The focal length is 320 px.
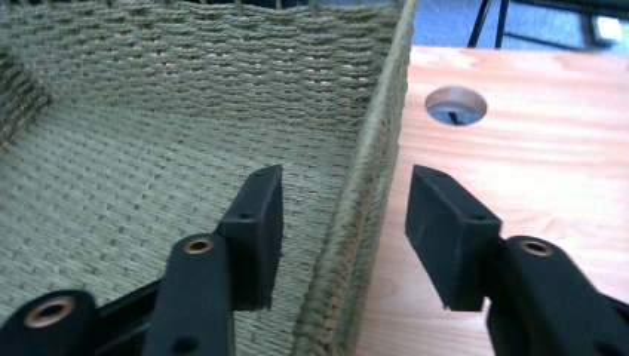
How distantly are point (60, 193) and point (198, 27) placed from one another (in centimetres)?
18.1

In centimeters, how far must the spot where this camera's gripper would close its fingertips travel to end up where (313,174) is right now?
13.5

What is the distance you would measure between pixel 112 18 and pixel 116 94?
0.08m

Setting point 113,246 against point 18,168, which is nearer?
point 113,246

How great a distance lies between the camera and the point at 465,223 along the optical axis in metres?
0.07

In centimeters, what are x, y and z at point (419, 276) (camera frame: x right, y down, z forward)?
(6.3, 5.9, 19.3)

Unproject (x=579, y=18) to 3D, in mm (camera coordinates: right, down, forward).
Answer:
(1028, -617, 1242)

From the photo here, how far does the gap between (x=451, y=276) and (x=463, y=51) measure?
0.30 meters

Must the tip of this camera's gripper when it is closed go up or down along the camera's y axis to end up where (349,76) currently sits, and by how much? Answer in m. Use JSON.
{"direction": "up", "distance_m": 0.080}

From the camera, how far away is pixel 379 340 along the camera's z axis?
0.578 ft

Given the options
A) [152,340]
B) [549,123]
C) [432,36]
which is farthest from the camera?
[432,36]

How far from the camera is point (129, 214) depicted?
0.25m

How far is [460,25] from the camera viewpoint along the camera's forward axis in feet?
4.50

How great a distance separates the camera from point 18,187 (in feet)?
0.92

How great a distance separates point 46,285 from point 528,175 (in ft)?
1.12

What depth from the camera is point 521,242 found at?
7.1cm

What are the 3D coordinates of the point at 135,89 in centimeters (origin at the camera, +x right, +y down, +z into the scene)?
(-16.7, -8.2, 30.0)

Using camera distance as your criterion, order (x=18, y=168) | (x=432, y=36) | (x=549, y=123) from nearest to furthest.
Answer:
1. (x=549, y=123)
2. (x=18, y=168)
3. (x=432, y=36)

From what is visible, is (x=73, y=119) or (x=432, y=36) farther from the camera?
(x=432, y=36)

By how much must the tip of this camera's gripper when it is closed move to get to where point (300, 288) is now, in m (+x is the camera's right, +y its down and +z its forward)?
(-0.017, 0.061, 0.085)

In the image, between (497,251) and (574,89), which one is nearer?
(497,251)

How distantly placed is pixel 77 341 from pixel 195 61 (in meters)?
0.25

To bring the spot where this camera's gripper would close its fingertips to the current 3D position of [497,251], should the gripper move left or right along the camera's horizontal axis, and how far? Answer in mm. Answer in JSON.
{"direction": "right", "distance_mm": 33}

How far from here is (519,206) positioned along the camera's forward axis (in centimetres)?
20.9

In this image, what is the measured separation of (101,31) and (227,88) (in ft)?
0.37

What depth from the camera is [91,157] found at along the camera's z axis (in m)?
0.29

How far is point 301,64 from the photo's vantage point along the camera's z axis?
238 mm
